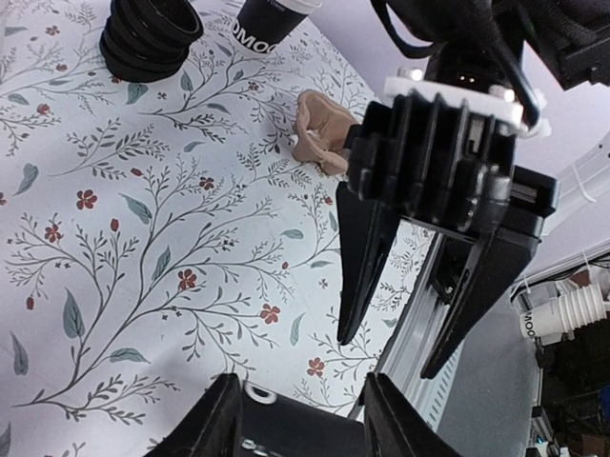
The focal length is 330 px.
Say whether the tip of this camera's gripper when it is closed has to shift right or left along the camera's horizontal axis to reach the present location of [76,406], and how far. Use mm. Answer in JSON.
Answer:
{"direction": "left", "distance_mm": 136}

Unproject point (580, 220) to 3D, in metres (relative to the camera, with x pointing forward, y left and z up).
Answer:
(0.510, -0.586, 0.007)

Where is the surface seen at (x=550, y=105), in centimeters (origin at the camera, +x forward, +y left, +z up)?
(47.1, -47.7, 22.8)

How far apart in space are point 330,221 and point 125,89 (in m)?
0.248

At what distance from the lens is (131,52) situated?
224 millimetres

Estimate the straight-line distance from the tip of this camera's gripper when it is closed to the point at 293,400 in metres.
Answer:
0.092

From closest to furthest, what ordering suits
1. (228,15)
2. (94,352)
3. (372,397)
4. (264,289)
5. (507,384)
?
(372,397)
(94,352)
(264,289)
(228,15)
(507,384)

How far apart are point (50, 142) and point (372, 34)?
0.595m

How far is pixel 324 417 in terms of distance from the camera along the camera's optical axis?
168 mm

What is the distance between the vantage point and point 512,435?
0.429m

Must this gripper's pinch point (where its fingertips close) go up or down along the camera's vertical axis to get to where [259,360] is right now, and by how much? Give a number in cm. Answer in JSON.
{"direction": "down", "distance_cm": 5.3}

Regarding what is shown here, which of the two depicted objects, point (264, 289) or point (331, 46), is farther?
point (331, 46)

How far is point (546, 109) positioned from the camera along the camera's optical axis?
480mm

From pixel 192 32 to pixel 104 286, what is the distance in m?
0.218

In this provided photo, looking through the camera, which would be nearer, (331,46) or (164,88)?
(164,88)

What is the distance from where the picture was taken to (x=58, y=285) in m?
0.165

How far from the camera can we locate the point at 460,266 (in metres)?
0.457

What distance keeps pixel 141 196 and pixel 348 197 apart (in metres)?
0.169

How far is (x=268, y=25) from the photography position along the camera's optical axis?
341 mm

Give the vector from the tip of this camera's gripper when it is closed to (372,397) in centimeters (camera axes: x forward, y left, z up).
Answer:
(-0.7, -2.1, 0.0)

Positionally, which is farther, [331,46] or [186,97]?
[331,46]

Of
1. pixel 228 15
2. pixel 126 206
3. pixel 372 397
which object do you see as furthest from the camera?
pixel 228 15

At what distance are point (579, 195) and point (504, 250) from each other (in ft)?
1.066

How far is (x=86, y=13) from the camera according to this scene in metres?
0.250

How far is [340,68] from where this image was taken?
1.785ft

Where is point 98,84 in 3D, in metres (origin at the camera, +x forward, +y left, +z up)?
(0.236, 0.184, 0.126)

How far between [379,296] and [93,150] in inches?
12.43
